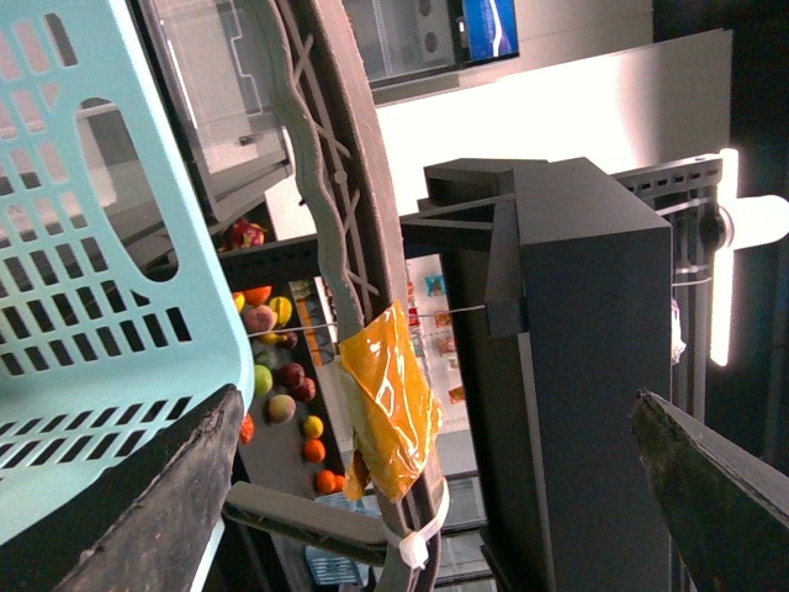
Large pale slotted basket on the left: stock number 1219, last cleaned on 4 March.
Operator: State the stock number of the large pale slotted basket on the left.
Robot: The stock number of the large pale slotted basket is 1219.
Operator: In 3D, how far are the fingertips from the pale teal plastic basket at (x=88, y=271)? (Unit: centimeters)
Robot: 27.1
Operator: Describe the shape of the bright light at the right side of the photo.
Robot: It is a long, straight, narrow bar with a rounded glowing part sticking out to the side.
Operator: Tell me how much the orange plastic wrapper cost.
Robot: The photo doesn't show what the orange plastic wrapper cost, so I can't tell.
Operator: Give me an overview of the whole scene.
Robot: A pale teal slotted plastic basket fills the left side, next to a dark curved beam with cables and a crumpled orange plastic wrapper in front of it. Colorful round fruit-like items lie on a surface behind, with small packaged items further back. Large dark box-shaped equipment and a bright light stand on the right, and two dark gripper fingers reach in from the lower edges.
